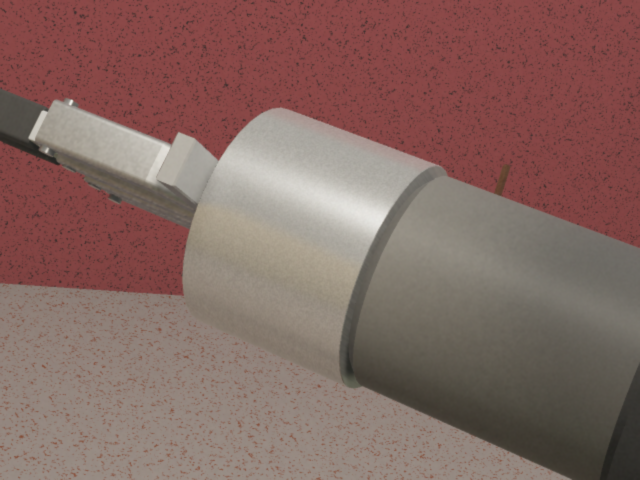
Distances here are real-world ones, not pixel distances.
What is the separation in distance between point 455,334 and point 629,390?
4.5cm

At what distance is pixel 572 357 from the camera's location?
32.8 centimetres

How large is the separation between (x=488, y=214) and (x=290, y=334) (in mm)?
61

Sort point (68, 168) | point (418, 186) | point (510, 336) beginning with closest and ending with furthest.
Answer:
point (510, 336) < point (418, 186) < point (68, 168)

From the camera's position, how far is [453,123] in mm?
3043

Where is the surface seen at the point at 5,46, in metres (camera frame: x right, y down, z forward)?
(-0.619, -0.381, 2.673)

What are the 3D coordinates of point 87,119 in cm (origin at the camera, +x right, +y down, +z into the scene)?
(-6.6, -3.4, 38.5)

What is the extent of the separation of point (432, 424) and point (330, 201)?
2492mm

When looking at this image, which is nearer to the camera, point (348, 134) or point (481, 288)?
point (481, 288)

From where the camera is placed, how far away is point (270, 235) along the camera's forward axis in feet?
1.17

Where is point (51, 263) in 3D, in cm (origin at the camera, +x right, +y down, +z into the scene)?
(-57.7, 5.1, 292.3)

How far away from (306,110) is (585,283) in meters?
2.61

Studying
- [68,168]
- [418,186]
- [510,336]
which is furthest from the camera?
[68,168]

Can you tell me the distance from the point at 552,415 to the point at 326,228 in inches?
2.92

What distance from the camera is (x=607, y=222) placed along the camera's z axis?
3295 mm

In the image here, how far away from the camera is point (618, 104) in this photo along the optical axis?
3.14m

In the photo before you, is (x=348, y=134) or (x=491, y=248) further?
(x=348, y=134)

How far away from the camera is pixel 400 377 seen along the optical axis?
352 millimetres

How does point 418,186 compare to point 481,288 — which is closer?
point 481,288

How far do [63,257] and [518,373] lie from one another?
8.724 ft

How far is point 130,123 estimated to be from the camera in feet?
9.26

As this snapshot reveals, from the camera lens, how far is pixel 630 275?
0.34 m

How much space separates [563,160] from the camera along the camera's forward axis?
317.4 cm
